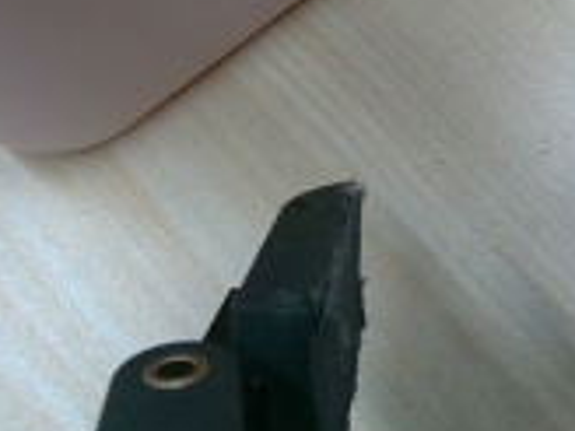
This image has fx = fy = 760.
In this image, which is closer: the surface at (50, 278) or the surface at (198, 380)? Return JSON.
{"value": "surface at (198, 380)"}
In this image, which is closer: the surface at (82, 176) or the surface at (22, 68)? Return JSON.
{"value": "surface at (22, 68)"}
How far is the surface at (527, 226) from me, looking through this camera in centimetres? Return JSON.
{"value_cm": 12.3}
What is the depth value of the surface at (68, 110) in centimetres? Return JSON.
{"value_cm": 12.7}
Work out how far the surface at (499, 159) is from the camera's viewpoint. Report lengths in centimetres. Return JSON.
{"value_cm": 12.8}
